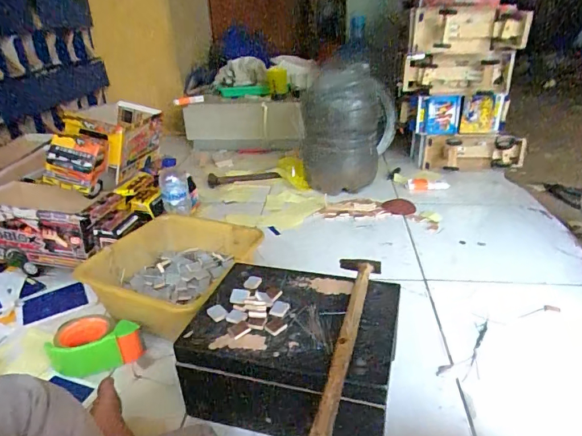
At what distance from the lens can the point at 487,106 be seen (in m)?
1.380

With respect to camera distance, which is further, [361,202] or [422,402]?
[361,202]

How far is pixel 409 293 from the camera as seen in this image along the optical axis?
2.689 ft

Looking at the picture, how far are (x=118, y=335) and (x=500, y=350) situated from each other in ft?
2.073

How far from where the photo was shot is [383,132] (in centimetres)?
151.8

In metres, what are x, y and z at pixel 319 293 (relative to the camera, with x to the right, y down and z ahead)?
(0.044, 0.115, 0.638)

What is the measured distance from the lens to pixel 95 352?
67.2 cm

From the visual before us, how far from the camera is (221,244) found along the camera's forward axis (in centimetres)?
86.5

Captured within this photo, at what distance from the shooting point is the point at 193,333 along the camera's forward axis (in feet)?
1.863

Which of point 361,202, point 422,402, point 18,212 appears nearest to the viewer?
point 422,402

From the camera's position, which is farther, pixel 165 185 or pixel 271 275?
pixel 165 185

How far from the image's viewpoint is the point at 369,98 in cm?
114.5

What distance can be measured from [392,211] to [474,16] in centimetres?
73.0

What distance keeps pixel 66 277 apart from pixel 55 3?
1.126 metres

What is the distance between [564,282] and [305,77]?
93.4cm

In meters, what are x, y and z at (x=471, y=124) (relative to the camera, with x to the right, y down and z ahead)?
(0.621, -0.321, 1.429)

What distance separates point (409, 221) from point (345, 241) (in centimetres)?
18.8

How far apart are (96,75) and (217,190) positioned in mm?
825

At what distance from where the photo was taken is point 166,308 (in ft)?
2.141

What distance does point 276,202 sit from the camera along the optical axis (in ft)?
4.089

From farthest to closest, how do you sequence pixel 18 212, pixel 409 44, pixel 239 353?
pixel 409 44 → pixel 18 212 → pixel 239 353

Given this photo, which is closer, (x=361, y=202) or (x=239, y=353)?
(x=239, y=353)

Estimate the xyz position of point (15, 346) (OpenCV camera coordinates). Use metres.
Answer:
(-0.501, 0.234, 0.759)
